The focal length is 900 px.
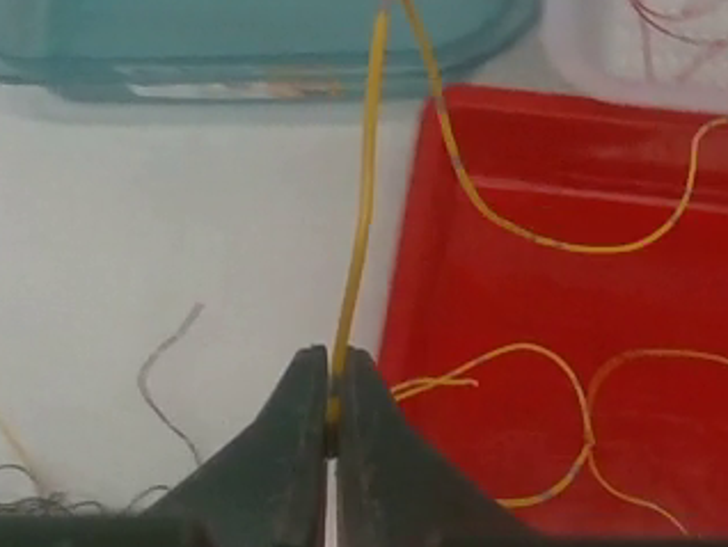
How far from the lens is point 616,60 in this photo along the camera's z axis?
53.7 cm

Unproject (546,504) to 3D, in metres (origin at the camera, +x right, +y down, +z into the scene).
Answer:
(0.094, 0.118, 0.463)

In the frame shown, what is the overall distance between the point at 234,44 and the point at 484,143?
0.197 metres

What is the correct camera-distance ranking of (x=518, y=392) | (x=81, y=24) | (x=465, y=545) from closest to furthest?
1. (x=465, y=545)
2. (x=518, y=392)
3. (x=81, y=24)

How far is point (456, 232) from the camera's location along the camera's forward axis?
514 millimetres

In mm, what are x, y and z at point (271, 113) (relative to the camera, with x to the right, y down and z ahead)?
(-58, -103, 566)

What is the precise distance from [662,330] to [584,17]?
0.172 metres

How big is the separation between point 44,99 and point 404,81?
247 millimetres

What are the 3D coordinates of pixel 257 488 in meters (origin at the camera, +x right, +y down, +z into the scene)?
(-0.010, 0.021, 0.086)

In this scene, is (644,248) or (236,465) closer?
(236,465)

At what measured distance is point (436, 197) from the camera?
46.3cm

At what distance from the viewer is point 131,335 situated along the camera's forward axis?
52.7cm

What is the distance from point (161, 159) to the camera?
1.853 ft

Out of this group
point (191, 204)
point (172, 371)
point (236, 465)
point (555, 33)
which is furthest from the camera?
point (191, 204)

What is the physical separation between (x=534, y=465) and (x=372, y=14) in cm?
30.2

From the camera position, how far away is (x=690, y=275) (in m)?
0.497

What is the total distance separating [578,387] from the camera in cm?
48.1

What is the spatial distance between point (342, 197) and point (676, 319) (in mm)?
203

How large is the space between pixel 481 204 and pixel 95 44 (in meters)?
0.284

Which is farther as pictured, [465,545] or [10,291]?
[10,291]

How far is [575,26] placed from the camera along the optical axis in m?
0.446

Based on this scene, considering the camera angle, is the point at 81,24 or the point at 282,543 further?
the point at 81,24

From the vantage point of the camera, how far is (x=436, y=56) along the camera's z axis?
19.21 inches
